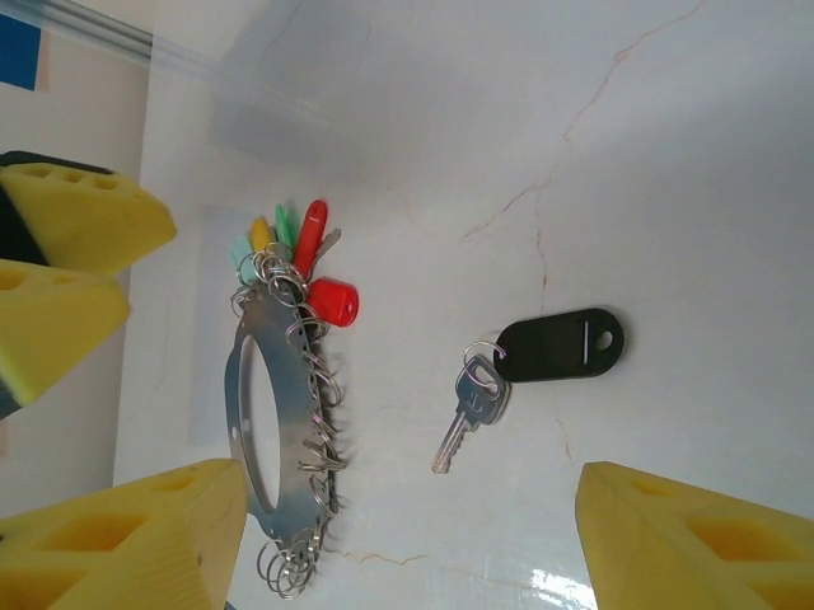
(1) To widen the gap between the red key at 332,298 and the black-tagged silver key at 481,390, which way in the picture should the red key at 332,298 be slid, left or right?
(1) right
(2) left
Solution: 2
(2) In Hebrew reading order, which of the red key at 332,298 or the black-tagged silver key at 481,390 would be read first?
(1) the red key
(2) the black-tagged silver key
Solution: 2
(3) If you index the photo as a matrix with rows counted from the top, does the red key at 332,298 sit in an earlier row than the black-tagged silver key at 481,390?
(1) no
(2) yes
Solution: 2
